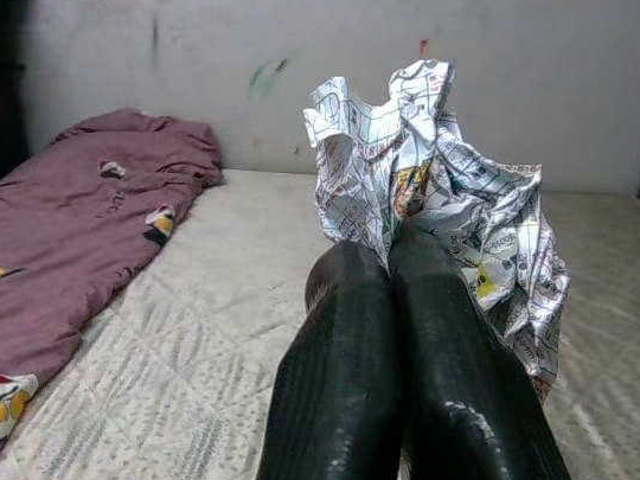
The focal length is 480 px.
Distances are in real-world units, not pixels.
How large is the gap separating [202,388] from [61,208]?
24.20 inches

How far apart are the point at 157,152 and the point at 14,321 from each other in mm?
631

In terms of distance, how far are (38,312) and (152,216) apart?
0.337 m

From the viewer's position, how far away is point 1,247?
2.967 ft

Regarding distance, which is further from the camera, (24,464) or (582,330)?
(582,330)

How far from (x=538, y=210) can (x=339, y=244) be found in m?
0.057

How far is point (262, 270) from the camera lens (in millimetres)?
916

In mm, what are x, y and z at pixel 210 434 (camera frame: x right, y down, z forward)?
(-128, 229, 582)

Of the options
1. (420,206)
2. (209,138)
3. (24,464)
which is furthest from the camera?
(209,138)

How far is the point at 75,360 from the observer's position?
0.686 metres

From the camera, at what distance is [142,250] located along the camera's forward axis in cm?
93.4

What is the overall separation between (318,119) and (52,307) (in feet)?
2.488

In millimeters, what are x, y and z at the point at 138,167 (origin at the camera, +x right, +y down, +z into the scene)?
(-449, -179, 1208)

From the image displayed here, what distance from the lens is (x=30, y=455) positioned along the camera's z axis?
552 millimetres

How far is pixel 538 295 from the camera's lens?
0.115 metres

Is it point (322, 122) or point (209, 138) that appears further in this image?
point (209, 138)

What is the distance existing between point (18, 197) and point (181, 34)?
0.581m

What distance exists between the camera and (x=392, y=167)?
0.106 meters

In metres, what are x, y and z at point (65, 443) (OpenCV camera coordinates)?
(-0.286, 0.230, 0.566)

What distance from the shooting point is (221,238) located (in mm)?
1025

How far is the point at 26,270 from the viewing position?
83.5 centimetres

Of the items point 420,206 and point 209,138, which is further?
point 209,138

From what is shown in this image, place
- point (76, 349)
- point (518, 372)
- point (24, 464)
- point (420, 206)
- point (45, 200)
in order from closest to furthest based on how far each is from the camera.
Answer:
point (518, 372) → point (420, 206) → point (24, 464) → point (76, 349) → point (45, 200)
